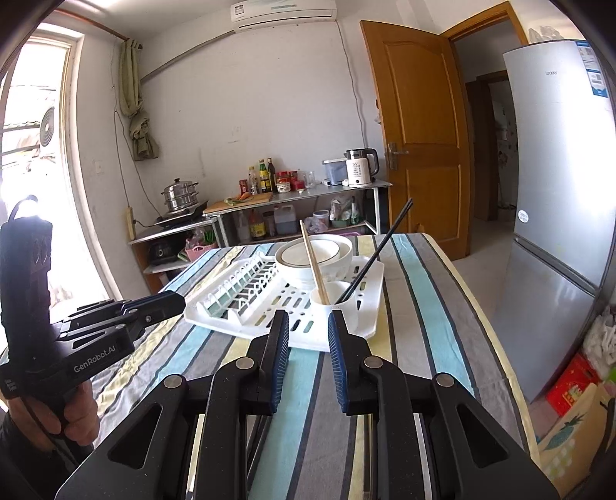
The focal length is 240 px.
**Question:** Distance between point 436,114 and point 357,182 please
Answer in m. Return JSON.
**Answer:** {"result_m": 0.84}

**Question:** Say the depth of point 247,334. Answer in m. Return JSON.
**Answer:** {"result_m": 0.36}

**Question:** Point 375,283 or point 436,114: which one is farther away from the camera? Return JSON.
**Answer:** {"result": "point 436,114"}

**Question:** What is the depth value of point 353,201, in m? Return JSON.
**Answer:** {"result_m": 1.75}

